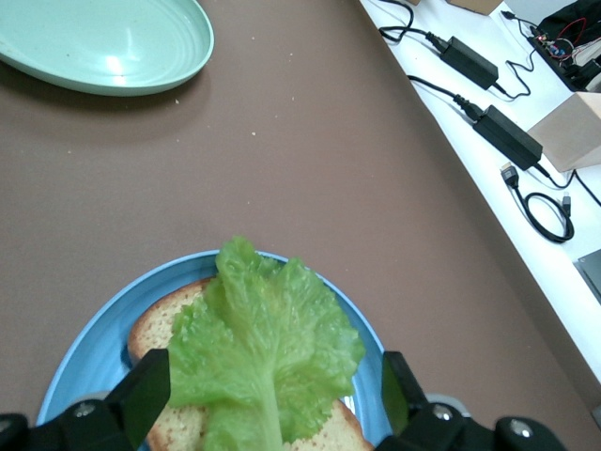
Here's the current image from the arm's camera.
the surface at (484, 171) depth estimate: 50 cm.
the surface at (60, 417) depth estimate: 10 cm.
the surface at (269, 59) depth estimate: 42 cm.
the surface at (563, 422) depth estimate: 32 cm.
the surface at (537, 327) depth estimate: 38 cm.
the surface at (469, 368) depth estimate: 31 cm.
